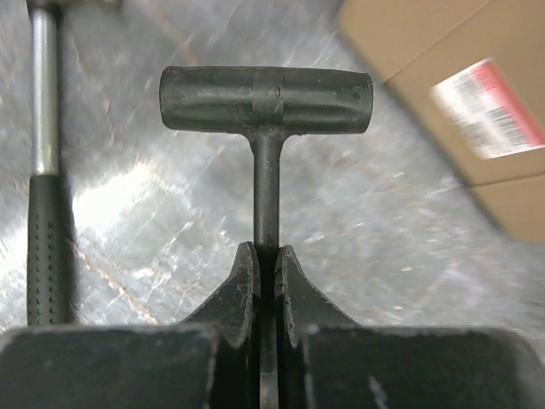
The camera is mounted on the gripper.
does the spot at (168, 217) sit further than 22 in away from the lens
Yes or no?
No.

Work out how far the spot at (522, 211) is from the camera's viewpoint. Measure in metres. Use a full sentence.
The distance between the lens and the spot at (522, 211) is 0.235 m.

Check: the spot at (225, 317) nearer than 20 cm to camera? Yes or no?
Yes.

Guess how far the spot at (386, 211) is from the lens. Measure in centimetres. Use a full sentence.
The range from the camera to the spot at (386, 211) is 25.4 cm.

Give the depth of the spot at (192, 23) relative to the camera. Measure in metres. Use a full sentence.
Relative to the camera, the spot at (192, 23) sits at a depth of 0.236 m.

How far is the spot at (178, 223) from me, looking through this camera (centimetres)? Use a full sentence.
The camera sees the spot at (178, 223) at a depth of 22.3 cm.

